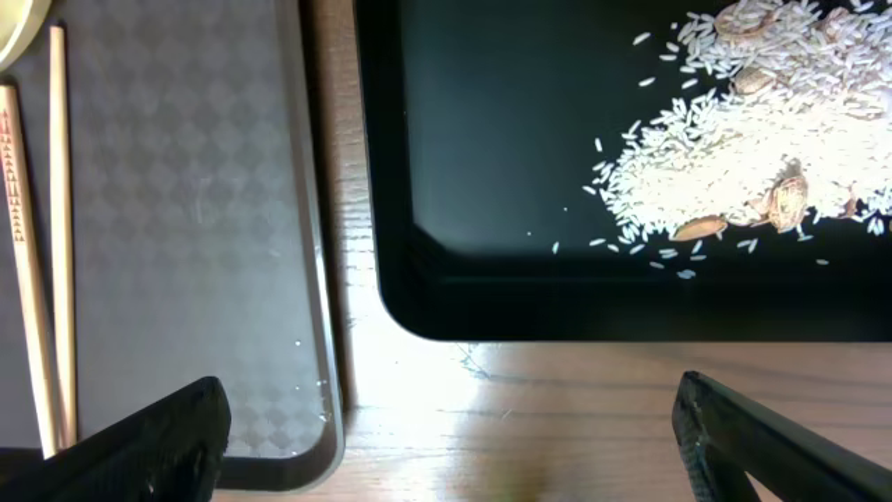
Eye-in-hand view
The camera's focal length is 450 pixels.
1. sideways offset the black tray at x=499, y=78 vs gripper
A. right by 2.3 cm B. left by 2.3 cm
A
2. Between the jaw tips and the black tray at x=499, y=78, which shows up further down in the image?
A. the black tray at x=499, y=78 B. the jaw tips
B
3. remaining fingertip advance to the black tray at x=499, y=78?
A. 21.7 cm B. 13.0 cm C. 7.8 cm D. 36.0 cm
B
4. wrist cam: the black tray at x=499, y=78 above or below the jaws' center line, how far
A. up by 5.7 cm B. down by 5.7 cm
A
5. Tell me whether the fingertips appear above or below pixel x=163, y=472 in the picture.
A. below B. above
B
